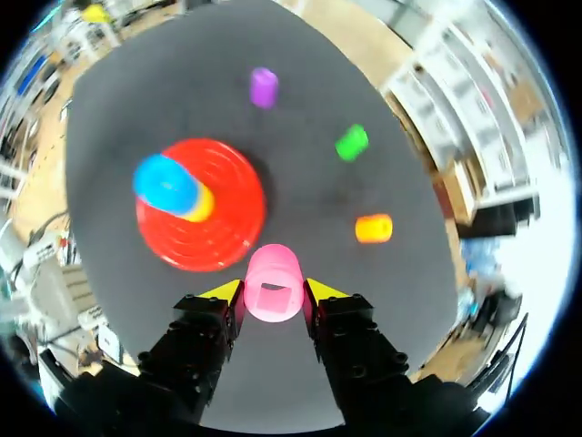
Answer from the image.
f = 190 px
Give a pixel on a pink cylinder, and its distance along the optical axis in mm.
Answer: <272, 279>, 118 mm
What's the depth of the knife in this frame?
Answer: I can't tell, because I don't see any knife.
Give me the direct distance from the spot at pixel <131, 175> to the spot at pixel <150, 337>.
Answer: 262 mm
